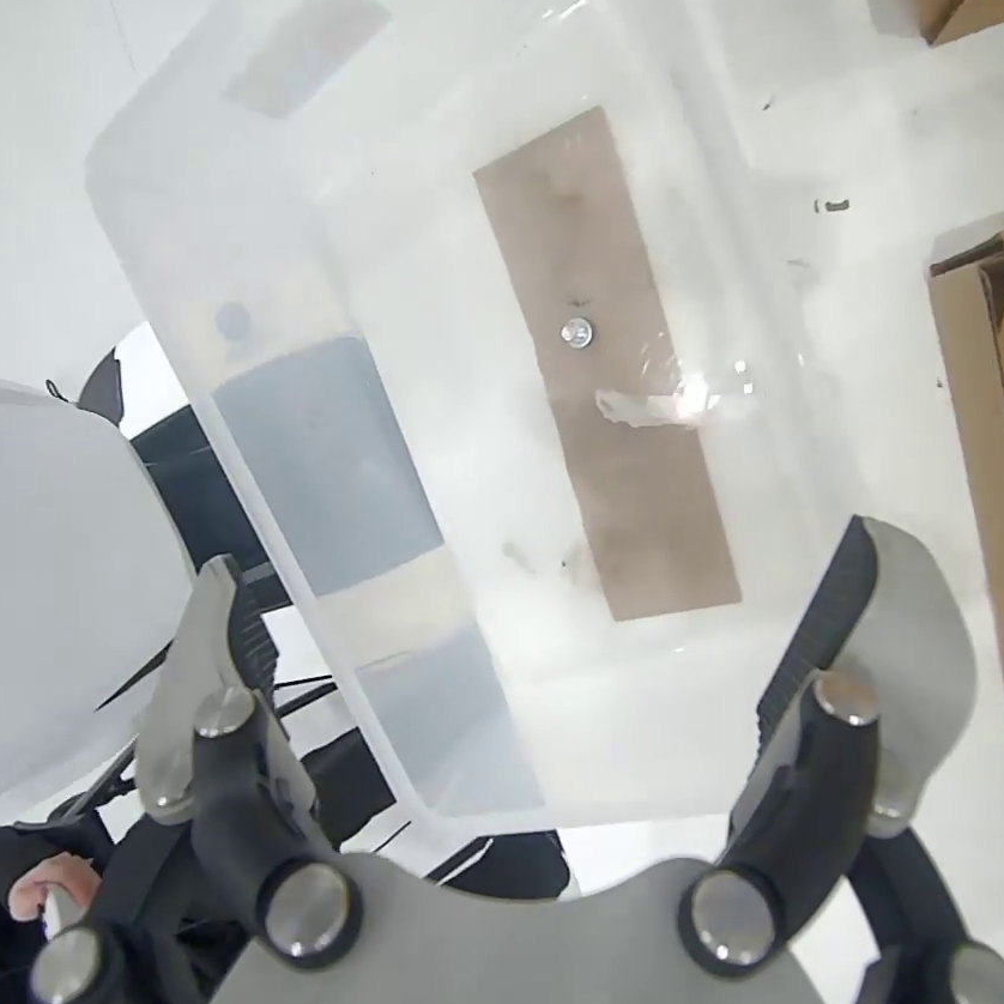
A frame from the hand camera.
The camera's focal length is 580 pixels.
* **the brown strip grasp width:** 5.6 cm
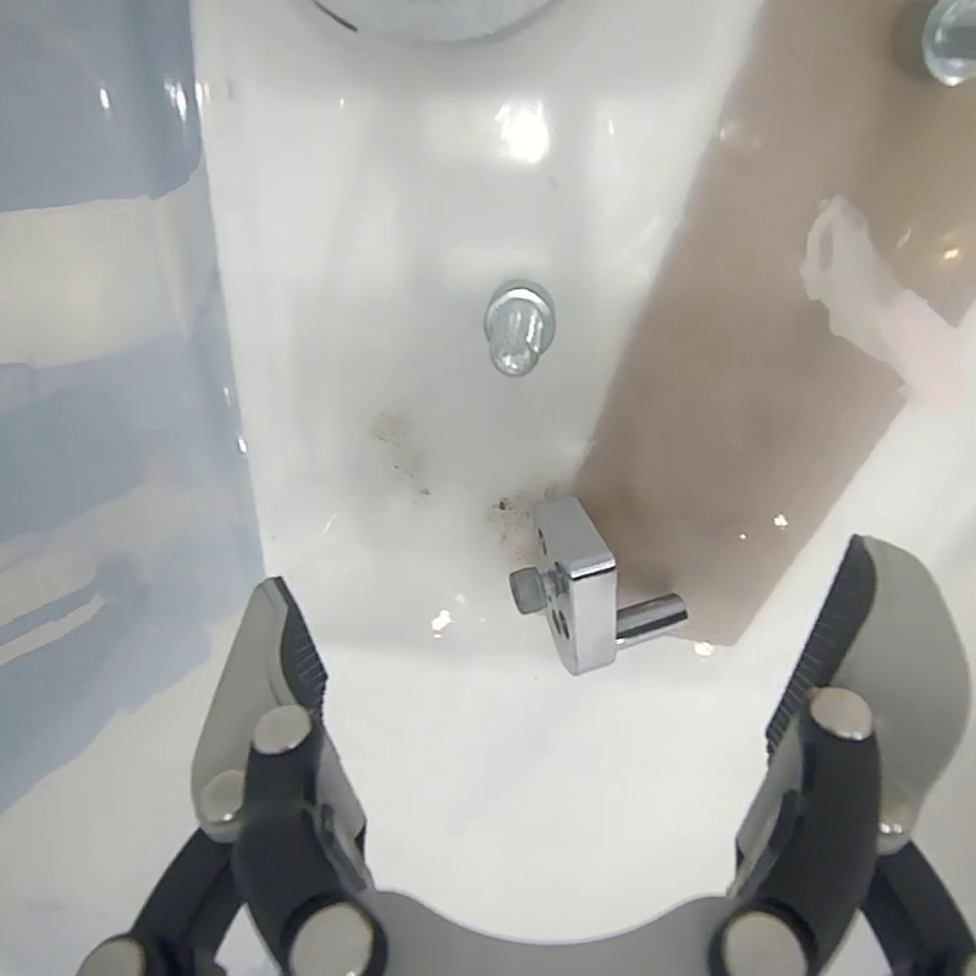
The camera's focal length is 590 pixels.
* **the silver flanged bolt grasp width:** 1.3 cm
